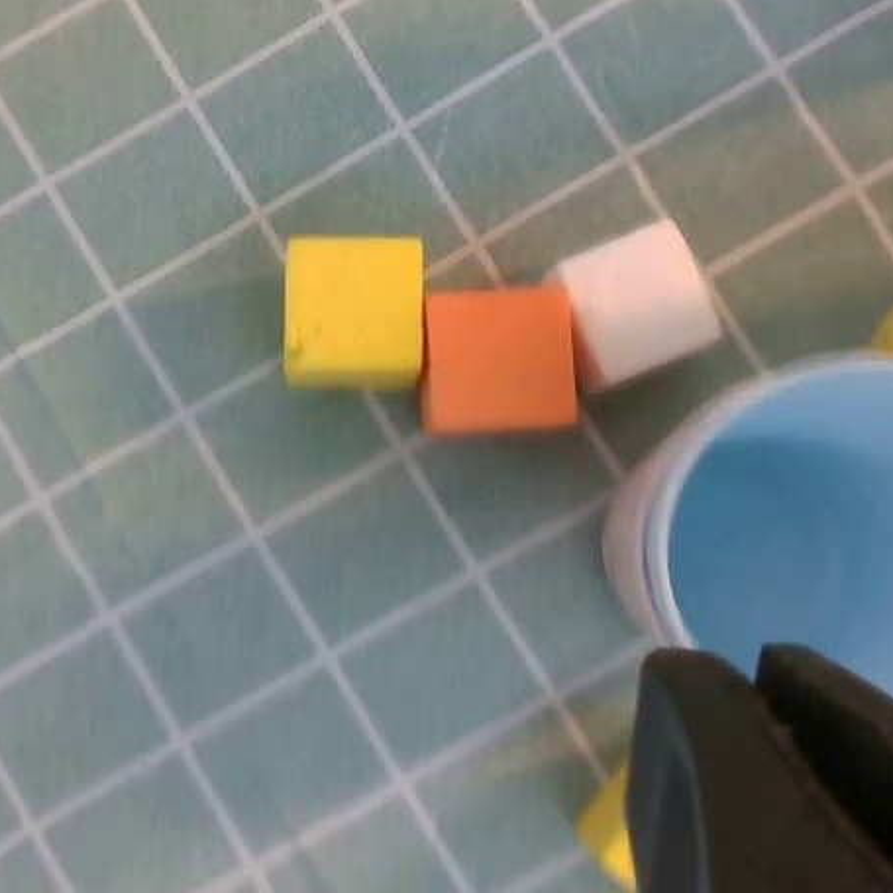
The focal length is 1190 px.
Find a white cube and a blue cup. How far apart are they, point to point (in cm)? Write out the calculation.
White cube: pixel (634, 305), depth ≈ 30.9 cm
Blue cup: pixel (787, 523), depth ≈ 31.3 cm
Difference across the image ≈ 6.9 cm
Depth difference = 31.3 - 30.9 = 0.4 cm
Straight-line distance = √(difference across the image² + depth difference²) = √(6.9² + 0.4²) = 6.9 cm
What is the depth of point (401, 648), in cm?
33.9
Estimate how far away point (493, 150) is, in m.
0.360
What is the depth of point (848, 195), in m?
0.351
